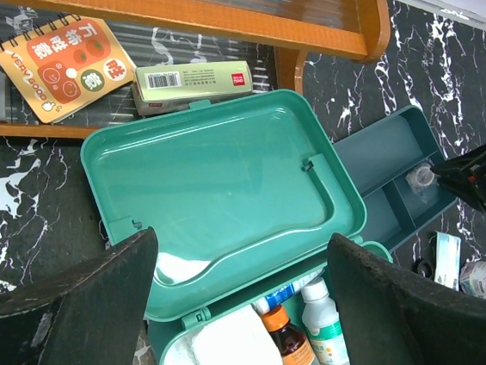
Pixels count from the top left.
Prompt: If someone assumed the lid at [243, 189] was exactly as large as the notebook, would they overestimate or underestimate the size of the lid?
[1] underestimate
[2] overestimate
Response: [1] underestimate

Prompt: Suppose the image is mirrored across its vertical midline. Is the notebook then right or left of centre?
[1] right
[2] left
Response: [1] right

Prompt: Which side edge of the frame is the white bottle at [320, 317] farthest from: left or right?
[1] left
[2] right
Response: [1] left

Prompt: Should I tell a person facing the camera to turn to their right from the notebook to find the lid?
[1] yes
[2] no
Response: [2] no

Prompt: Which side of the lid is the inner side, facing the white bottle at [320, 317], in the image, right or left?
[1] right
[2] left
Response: [1] right

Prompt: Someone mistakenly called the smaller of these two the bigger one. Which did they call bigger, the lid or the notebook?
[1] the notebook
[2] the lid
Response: [1] the notebook

